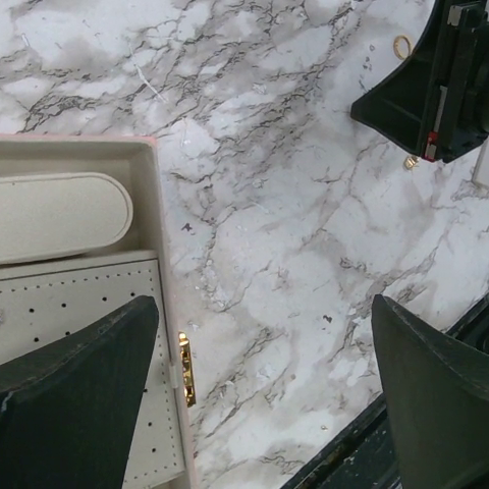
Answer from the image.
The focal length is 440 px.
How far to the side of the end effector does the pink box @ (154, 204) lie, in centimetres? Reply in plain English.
To be in line with the pink box @ (154, 204), the fingertips should slide 5.1 cm to the left.
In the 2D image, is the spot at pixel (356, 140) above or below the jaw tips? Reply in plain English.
In the 2D image, the spot at pixel (356, 140) is above the jaw tips.
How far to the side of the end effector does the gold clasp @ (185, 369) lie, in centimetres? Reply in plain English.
To be in line with the gold clasp @ (185, 369), the fingertips should slide 4.0 cm to the left.
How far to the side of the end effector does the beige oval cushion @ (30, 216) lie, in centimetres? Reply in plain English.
To be in line with the beige oval cushion @ (30, 216), the fingertips should slide 9.1 cm to the left.
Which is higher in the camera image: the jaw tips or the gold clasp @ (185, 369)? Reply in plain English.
In the camera image, the jaw tips appear higher than the gold clasp @ (185, 369).
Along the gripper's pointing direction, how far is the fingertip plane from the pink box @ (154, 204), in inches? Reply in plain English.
The along-axis distance from the fingertips to the pink box @ (154, 204) works out to 2.5 in.
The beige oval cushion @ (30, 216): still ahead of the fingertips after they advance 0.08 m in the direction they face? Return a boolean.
false
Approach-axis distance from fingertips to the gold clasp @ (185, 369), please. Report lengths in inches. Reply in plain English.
The gripper's remaining advance to be level with the gold clasp @ (185, 369) is 0.5 in.
